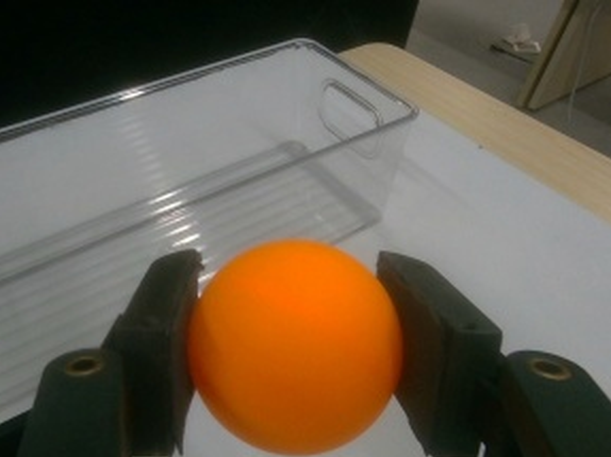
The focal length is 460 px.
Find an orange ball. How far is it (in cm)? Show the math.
Pixel: (292, 326)
Opposite edges: (294, 241), (294, 453)
Apparent size = 453 − 241 = 212 px
Real size ≈ 3.7 cm
Depth = focal length × real size / apparent size = 460 × 3.7 / 212 = 8.0 cm
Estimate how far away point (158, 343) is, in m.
0.070
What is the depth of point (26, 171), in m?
0.241
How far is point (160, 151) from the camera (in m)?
0.279
